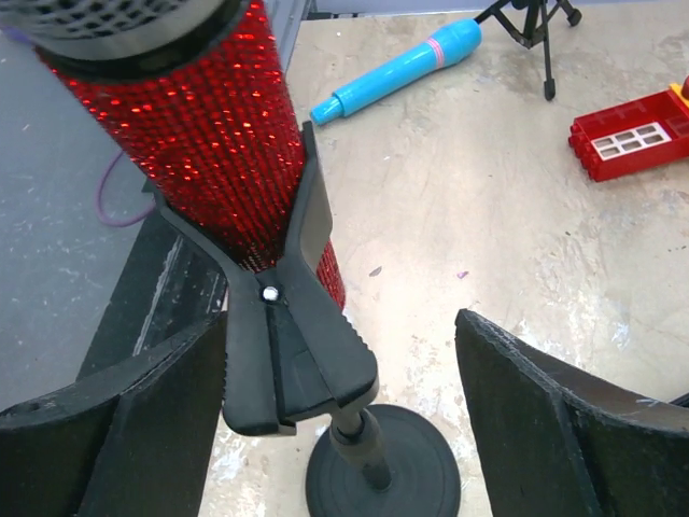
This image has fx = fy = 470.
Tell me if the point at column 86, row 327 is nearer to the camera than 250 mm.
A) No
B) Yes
A
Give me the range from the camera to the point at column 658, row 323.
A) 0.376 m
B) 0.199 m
A
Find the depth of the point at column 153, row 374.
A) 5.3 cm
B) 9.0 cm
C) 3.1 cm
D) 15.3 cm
B
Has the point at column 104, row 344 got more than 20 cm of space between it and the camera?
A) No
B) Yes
B
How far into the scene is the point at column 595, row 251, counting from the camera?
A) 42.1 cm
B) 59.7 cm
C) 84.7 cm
A
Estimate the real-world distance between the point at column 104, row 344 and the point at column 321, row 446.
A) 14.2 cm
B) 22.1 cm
B
